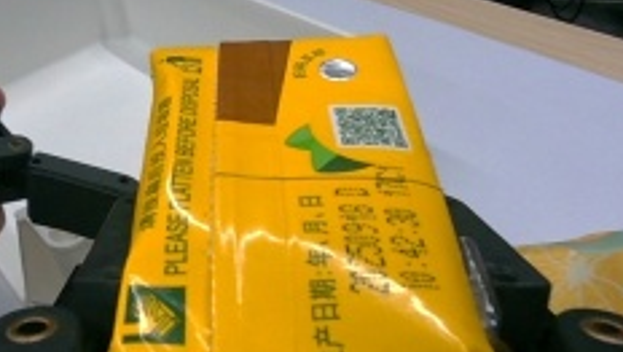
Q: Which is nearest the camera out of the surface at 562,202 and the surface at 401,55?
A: The surface at 562,202 is closer.
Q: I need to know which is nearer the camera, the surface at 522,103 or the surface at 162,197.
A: The surface at 162,197 is closer to the camera.
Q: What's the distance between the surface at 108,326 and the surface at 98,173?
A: Estimated: 10.6 centimetres.
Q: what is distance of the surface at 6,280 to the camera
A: It's 29.4 centimetres away.
